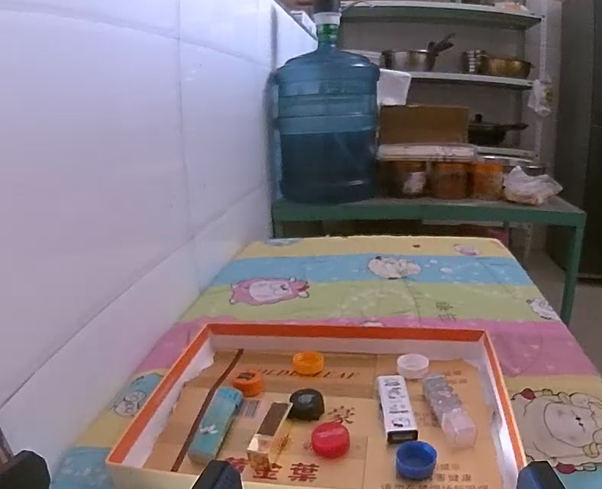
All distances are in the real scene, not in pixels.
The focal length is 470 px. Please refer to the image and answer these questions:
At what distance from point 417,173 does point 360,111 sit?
0.715 ft

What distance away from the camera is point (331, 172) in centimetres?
120.3

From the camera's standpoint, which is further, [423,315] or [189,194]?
[189,194]

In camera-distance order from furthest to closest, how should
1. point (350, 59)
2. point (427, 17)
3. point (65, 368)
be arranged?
1. point (427, 17)
2. point (350, 59)
3. point (65, 368)

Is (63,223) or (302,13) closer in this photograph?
(63,223)

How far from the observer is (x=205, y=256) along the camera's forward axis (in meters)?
0.76

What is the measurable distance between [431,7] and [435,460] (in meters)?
2.14

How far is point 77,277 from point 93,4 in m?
0.28

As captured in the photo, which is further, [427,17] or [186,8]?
[427,17]

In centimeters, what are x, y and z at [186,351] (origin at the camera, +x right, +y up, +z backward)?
(-11.6, -10.2, -45.3)

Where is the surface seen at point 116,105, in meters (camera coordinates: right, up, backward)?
(-0.208, 0.162, -0.487)

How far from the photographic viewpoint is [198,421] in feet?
1.25

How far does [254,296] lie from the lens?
2.169 ft

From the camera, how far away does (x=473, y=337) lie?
0.45 meters

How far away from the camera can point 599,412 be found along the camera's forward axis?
34.2 centimetres

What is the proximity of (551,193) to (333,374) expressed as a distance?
961 mm

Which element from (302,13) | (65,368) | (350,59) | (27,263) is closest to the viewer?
(27,263)

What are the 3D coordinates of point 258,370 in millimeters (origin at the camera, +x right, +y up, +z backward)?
(-44, -123, -459)

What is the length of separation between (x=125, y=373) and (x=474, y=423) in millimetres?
367

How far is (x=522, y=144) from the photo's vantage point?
2075 millimetres

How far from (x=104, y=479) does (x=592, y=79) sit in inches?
85.52

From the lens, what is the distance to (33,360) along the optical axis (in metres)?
0.34

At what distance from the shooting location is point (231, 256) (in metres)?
0.88
